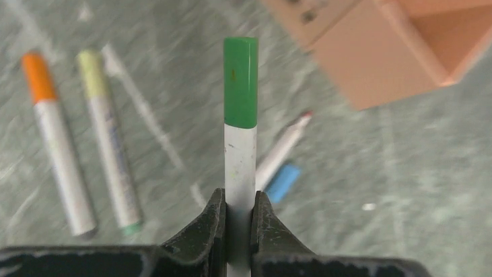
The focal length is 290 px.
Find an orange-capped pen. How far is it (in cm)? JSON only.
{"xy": [41, 85], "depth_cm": 18.0}
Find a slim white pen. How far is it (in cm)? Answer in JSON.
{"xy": [55, 134], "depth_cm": 18.1}
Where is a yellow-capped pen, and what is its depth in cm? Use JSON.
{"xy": [114, 163], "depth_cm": 19.0}
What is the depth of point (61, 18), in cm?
19.0
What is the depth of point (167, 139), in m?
0.21
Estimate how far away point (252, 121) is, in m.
0.10
